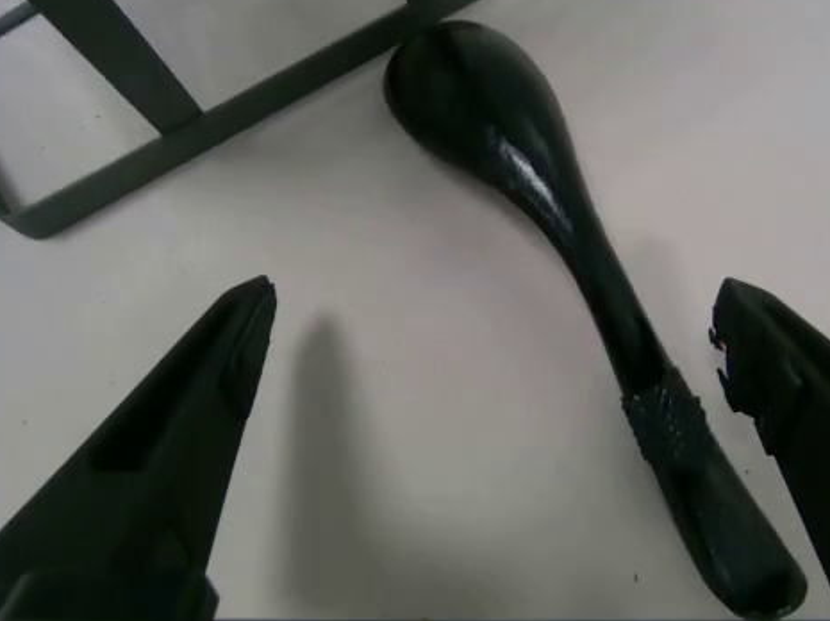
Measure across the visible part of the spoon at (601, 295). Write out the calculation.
Physical span: about 16.0 cm
Edges: (426, 32), (803, 598)
Apparent span = sqrt((803 - 426)^2 + (598 - 32)^2) = 680 px
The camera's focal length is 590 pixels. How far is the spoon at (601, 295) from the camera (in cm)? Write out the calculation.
Depth = focal length * physical span / apparent span = 590 * 16.0 / 680 = 13.9 cm
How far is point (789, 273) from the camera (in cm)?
15.6
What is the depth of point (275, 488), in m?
0.14
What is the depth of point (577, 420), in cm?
14.3
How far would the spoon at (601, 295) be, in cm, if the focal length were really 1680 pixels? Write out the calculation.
Depth = focal length * physical span / apparent span = 1680 * 16.0 / 680 = 39.5 cm
